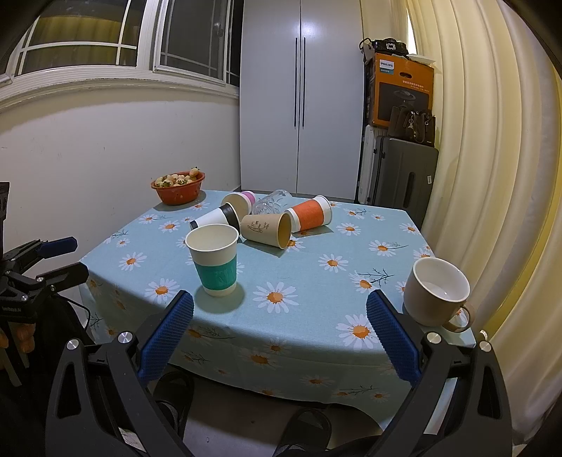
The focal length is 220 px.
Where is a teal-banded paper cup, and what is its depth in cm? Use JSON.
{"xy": [215, 257], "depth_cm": 26.4}
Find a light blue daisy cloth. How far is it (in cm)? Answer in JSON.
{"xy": [293, 334], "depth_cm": 25.1}
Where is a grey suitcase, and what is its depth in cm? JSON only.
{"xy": [404, 167], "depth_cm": 106.2}
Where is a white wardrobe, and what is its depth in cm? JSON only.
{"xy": [301, 60], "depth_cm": 128.2}
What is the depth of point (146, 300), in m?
0.29
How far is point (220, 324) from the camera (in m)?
0.26
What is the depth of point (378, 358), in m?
0.22
